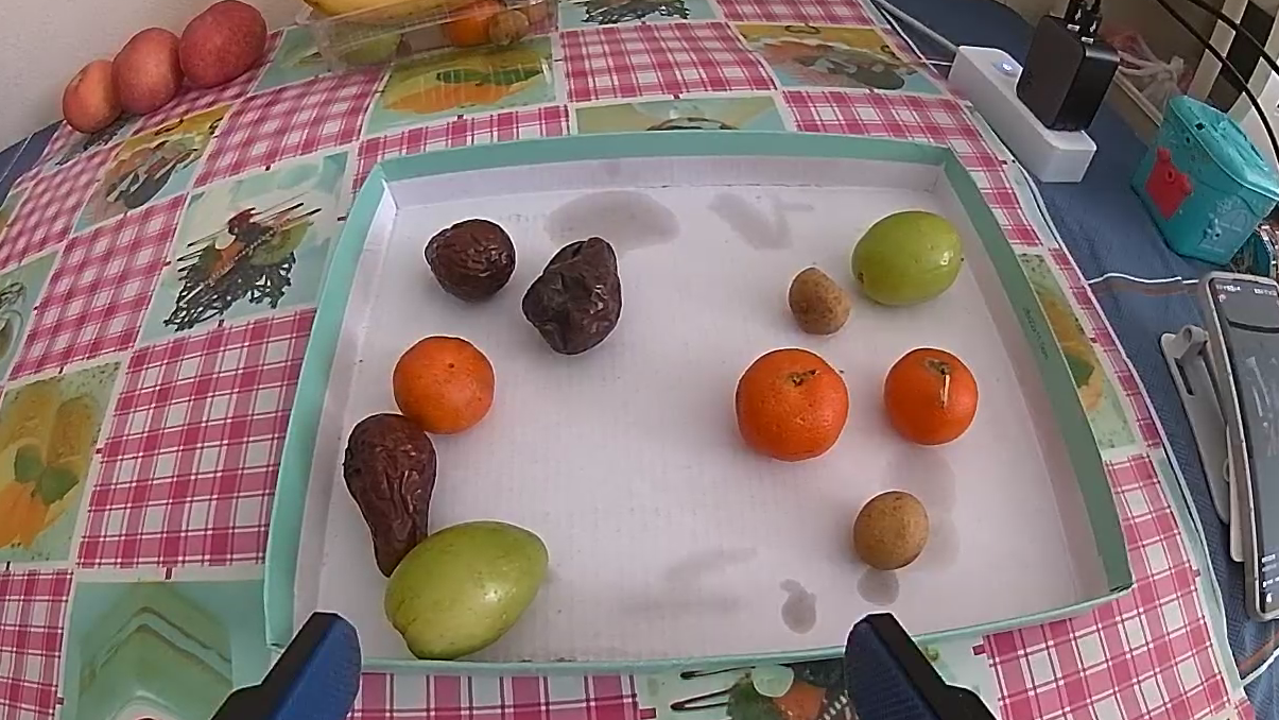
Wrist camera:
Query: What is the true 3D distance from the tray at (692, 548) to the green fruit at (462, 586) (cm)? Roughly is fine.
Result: It's about 8 centimetres.
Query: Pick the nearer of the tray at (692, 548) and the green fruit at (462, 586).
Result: The green fruit is nearer.
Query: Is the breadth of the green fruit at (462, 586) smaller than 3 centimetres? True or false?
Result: False.
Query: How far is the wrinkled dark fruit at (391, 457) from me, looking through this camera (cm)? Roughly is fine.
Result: Roughly 20 centimetres from the viewpoint.
